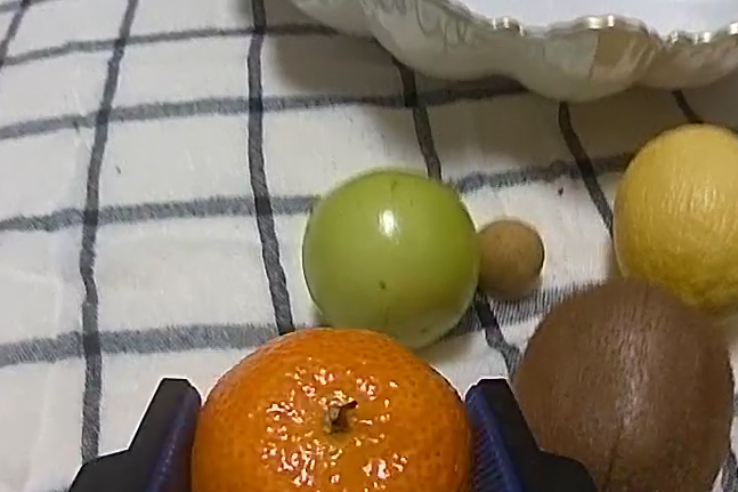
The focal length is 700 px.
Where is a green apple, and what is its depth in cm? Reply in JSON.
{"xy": [390, 256], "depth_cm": 17.3}
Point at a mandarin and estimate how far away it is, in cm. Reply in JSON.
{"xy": [333, 470], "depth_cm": 9.4}
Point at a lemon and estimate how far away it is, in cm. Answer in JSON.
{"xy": [700, 216], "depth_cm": 17.2}
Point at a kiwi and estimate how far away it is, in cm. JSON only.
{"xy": [624, 402], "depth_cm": 13.7}
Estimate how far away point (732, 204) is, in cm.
17.1
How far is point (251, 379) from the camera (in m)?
0.105
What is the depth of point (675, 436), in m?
0.132
